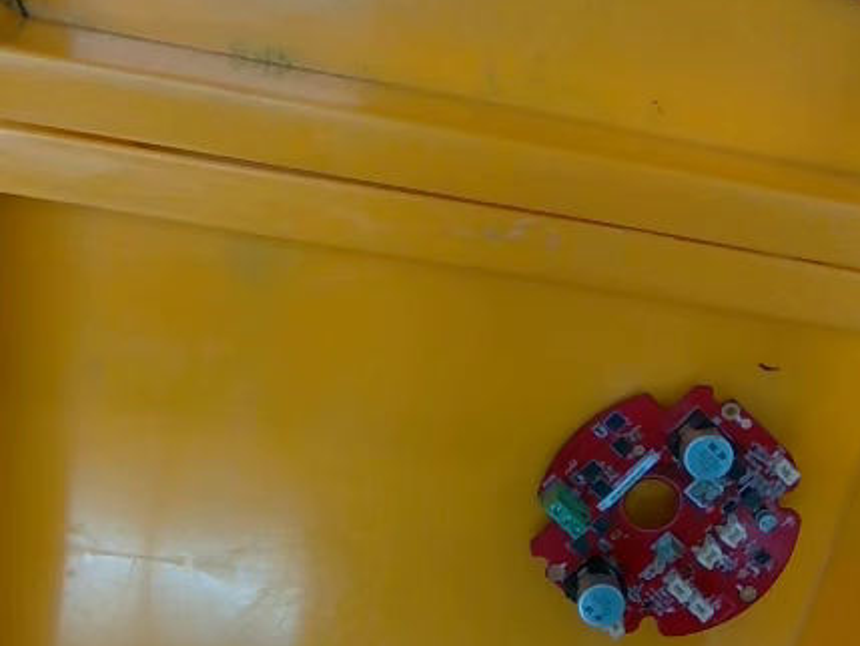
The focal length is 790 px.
To end up at the circuit board at column 730, row 528, should the green terminal block at column 570, row 512 be nudged left or right?
Right

Is the circuit board at column 730, row 528 less than 7 inches wide?
Yes

